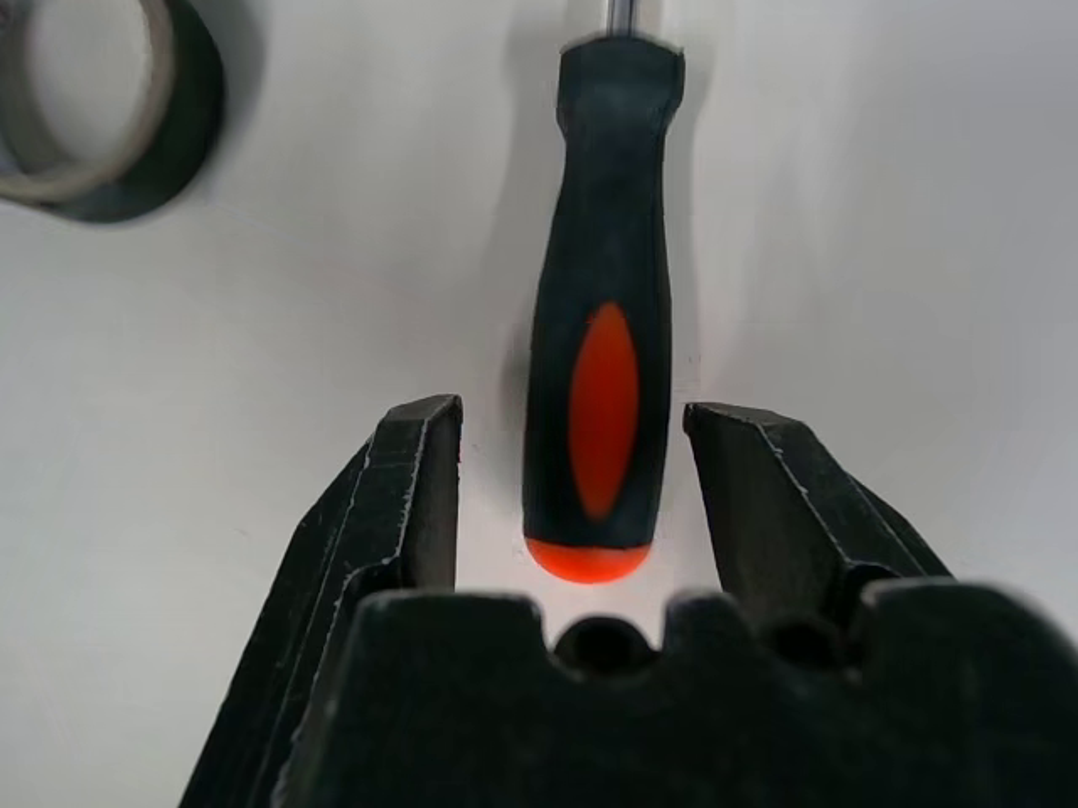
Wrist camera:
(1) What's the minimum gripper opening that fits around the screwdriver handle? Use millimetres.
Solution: 22
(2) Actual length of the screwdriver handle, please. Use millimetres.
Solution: 90
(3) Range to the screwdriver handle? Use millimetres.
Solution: 109
